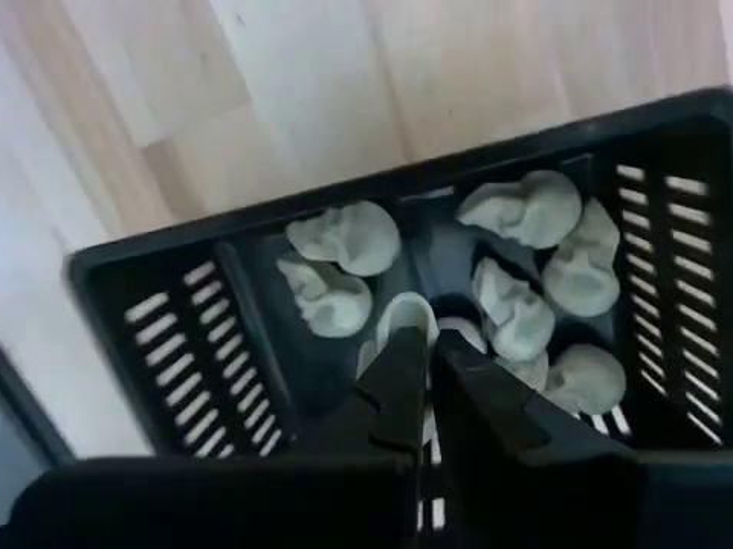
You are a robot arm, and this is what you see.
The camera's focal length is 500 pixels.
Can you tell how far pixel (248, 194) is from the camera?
17.4 cm

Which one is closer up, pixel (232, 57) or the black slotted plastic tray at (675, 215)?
the black slotted plastic tray at (675, 215)

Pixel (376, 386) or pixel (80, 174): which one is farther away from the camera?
pixel (80, 174)

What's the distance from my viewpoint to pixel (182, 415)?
15.0 cm

